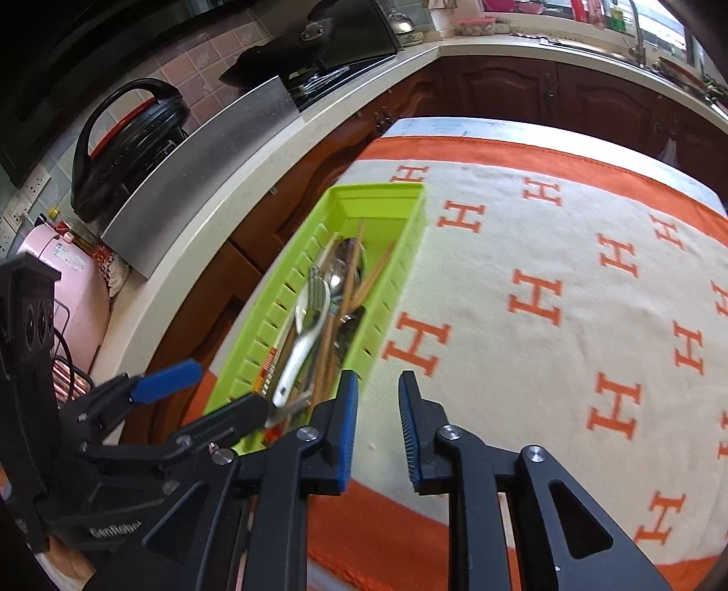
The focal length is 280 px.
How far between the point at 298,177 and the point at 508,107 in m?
0.725

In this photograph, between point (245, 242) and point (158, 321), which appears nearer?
point (158, 321)

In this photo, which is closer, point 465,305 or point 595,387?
point 595,387

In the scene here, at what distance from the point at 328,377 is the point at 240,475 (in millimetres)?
148

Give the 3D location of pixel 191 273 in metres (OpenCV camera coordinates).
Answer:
(-0.217, -0.046, 0.274)

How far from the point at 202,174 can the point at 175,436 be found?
34.4 cm

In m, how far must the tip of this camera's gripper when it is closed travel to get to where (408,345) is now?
0.103

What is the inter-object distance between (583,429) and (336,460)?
0.184 metres

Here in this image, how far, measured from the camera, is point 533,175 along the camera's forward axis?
28.1cm

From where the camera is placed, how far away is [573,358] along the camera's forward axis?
17.6 centimetres

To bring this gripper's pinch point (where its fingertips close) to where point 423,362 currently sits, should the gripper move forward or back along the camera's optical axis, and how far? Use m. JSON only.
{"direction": "forward", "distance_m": 0.088}

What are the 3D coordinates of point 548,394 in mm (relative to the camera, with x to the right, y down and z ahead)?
(127, 61, 171)

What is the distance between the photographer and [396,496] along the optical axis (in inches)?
6.71

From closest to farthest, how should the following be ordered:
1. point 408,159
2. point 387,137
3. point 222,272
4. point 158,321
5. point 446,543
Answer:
point 446,543, point 158,321, point 222,272, point 408,159, point 387,137

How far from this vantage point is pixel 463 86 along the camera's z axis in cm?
63.4

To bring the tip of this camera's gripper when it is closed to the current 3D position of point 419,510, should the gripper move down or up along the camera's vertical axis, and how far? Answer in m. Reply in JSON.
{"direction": "down", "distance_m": 0.105}

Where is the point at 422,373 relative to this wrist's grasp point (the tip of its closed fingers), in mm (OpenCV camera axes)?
(34, 11, 84)

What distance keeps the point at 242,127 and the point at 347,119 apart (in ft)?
0.645

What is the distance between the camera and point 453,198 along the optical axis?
29.9cm

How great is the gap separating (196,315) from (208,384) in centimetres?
9.8

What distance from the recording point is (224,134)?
11.25 inches

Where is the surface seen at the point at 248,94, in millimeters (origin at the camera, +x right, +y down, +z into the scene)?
(-188, -321, 284)

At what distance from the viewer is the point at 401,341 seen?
233 mm

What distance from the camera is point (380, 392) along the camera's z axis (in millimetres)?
216

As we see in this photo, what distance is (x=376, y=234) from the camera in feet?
0.992

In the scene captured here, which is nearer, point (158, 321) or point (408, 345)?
point (408, 345)

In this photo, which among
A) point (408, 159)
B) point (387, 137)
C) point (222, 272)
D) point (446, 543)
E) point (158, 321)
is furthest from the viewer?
point (387, 137)
